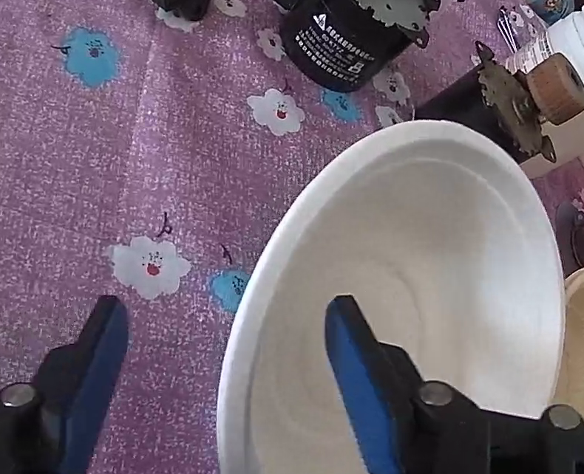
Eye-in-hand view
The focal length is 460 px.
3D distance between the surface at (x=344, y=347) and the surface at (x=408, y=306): 8.9 cm
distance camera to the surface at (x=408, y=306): 18.2 cm
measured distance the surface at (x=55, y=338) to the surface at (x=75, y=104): 8.6 cm
